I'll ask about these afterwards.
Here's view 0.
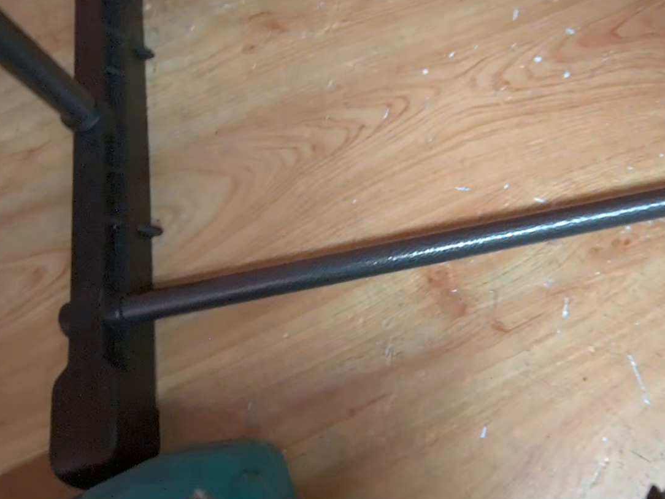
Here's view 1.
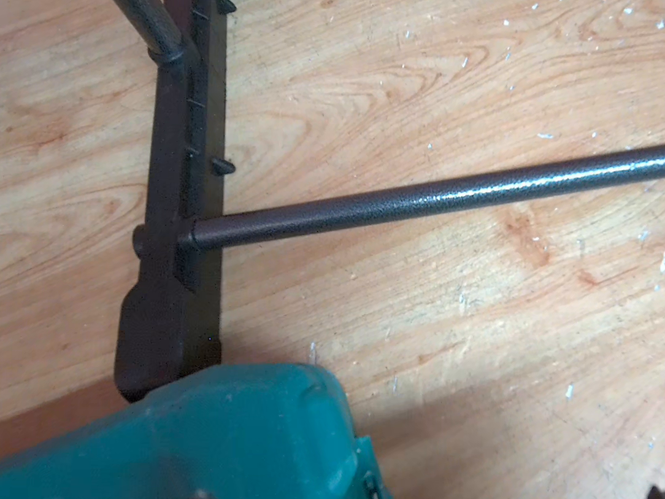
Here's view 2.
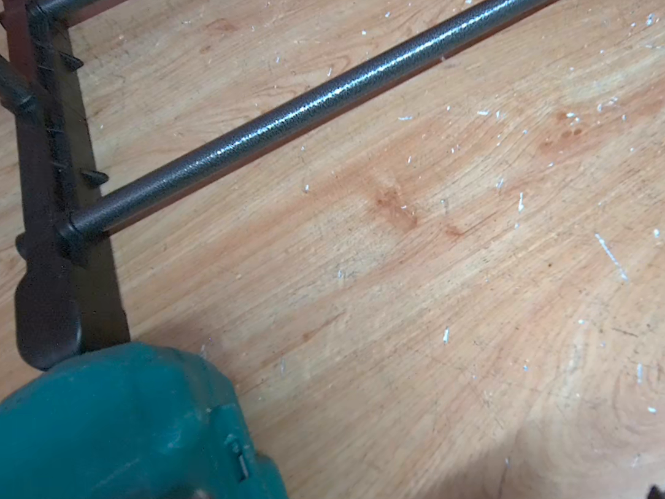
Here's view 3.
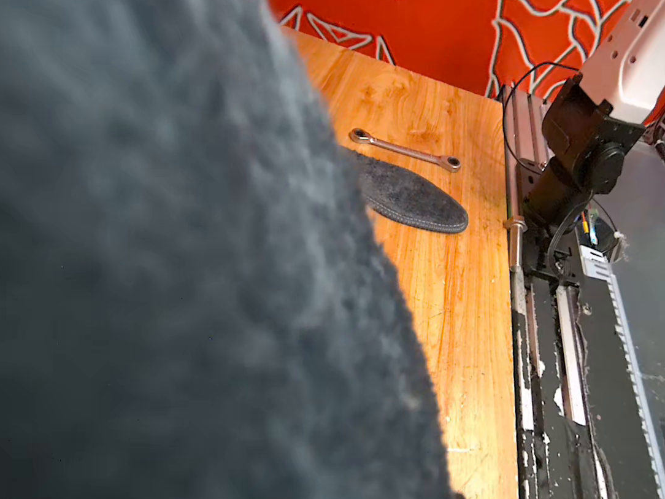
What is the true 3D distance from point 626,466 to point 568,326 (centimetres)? 12.8 cm.
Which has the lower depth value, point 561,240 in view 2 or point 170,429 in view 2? Point 170,429 in view 2.
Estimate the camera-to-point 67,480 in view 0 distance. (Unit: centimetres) 17.7 cm.
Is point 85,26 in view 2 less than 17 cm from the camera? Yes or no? No.
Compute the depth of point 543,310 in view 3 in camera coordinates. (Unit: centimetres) 38.4 cm.
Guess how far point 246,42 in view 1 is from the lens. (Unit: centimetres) 25.9 cm.
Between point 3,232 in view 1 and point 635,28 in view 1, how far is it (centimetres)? 33.7 cm.
